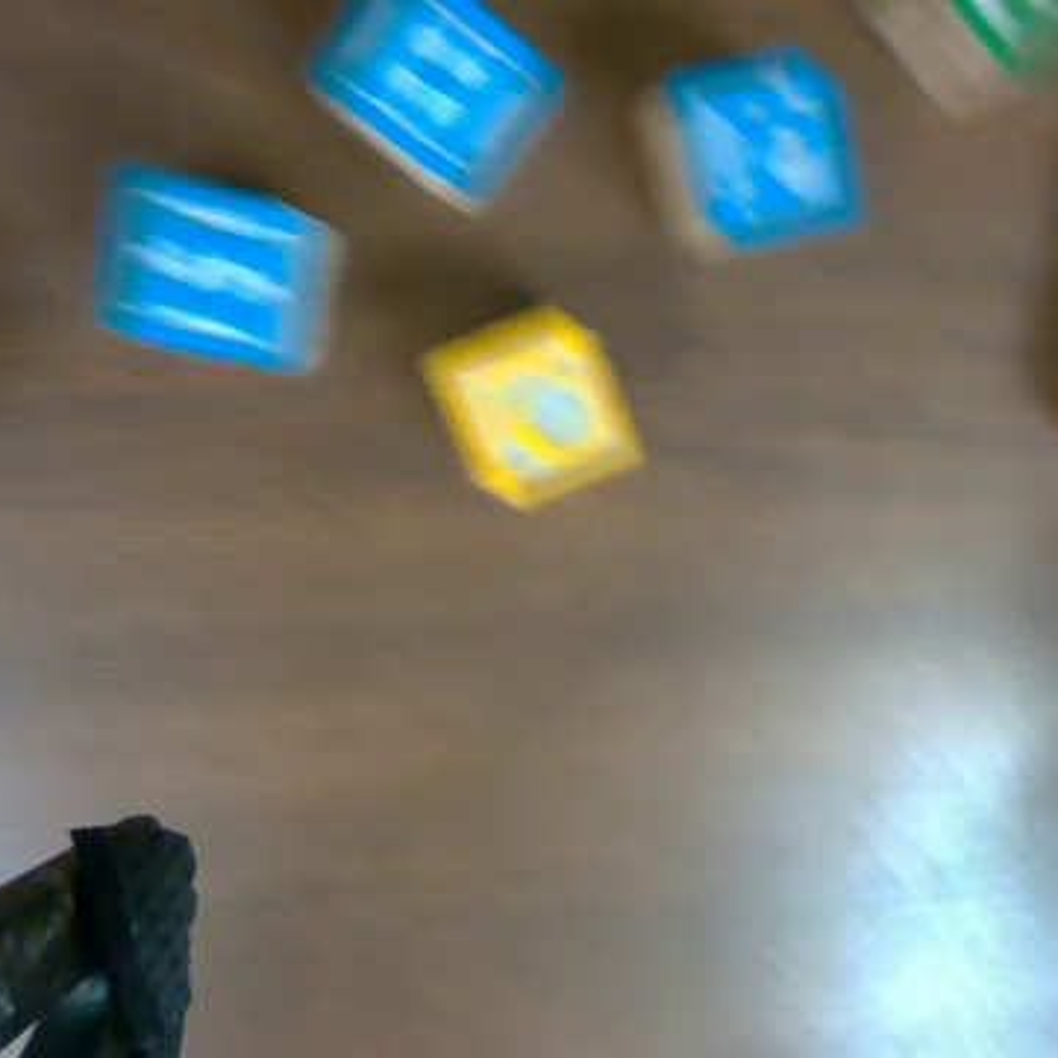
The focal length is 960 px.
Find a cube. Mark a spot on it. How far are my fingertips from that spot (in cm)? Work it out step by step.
Where the fingertips would meet: at (649, 868), depth ≈ 9.5 cm
Cube: at (524, 386), depth ≈ 19.5 cm
Forward = object depth - fingertip depth = 19.5 - 9.5 = 10.0 cm
Right of the fingertips ≈ -2.6 cm
Down from the fingertips ≈ -6.3 cm
Straight-line distance = sqrt(forward^2 + right^2 + down^2) = sqrt(10.0^2 + (-2.6)^2 + (-6.3)^2) = 12.1 cm
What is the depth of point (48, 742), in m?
0.218
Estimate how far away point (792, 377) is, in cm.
23.6
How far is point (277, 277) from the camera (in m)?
0.180
